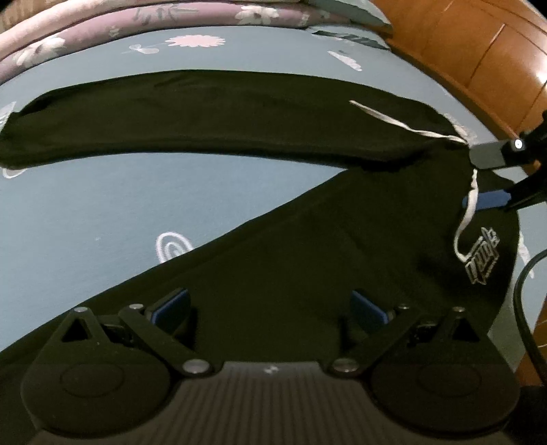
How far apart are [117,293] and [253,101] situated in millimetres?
294

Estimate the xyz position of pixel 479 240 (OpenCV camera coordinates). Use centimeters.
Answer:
(28.6, 1.1, 26.2)

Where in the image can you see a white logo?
[482,253]

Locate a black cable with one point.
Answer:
(519,308)

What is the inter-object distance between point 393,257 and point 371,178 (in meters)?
0.10

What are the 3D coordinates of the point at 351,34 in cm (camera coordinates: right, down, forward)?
(33.4, -81.3, 78.1)

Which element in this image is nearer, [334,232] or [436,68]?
[334,232]

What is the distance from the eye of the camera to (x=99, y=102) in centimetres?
27.9

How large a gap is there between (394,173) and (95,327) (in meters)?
0.33

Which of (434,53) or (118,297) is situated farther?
(434,53)

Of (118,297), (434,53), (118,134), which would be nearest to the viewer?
(118,297)

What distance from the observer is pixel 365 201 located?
0.840 feet

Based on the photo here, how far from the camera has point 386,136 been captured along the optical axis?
339mm

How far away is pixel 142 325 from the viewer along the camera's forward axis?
0.266ft

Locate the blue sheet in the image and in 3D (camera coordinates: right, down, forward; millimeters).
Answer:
(102, 205), at (-156, -25, 199)

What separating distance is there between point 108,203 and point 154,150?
8.2 cm

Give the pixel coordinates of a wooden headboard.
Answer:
[479,51]

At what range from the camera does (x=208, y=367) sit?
0.06 metres

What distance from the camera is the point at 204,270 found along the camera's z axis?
7.18 inches

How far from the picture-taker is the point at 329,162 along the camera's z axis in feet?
0.93

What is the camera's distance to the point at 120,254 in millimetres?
179
